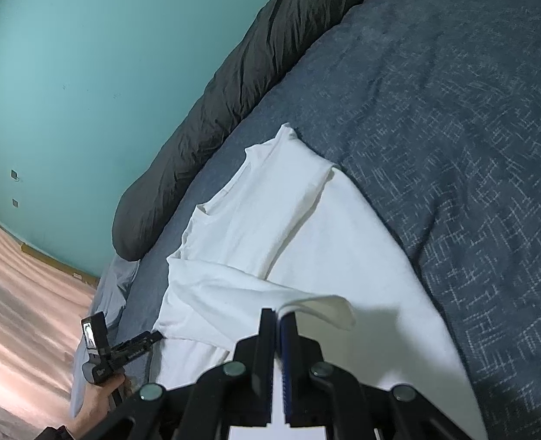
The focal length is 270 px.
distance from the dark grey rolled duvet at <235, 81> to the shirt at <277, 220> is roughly 70.3 cm
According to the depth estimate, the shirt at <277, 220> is 29.8 cm from the camera.
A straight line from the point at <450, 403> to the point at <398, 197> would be 15.0 cm long.
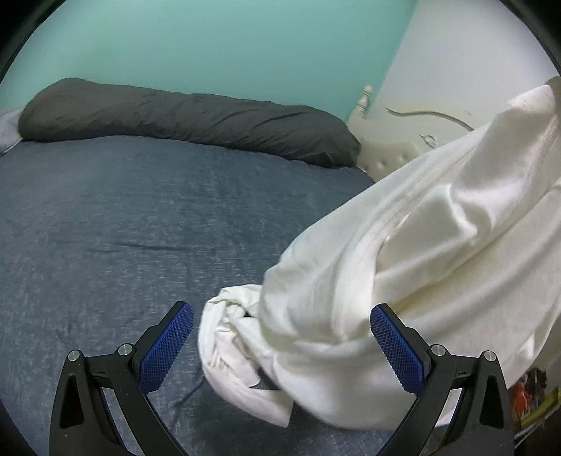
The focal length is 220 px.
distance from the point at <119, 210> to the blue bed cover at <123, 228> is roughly 6.8 cm
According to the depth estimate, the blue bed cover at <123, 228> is 35.6 cm from the camera.
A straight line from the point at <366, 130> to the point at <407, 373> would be 133.5 cm long.
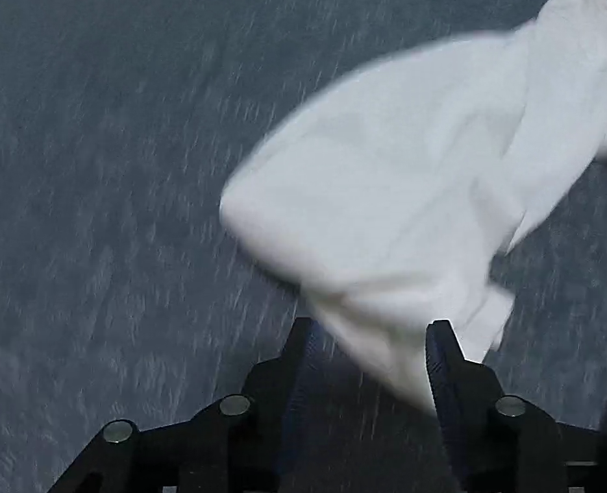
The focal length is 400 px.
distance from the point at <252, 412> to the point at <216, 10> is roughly 28.7 cm
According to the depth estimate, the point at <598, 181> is 22.7 cm from the camera.
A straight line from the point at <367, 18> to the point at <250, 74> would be 10.7 cm long.
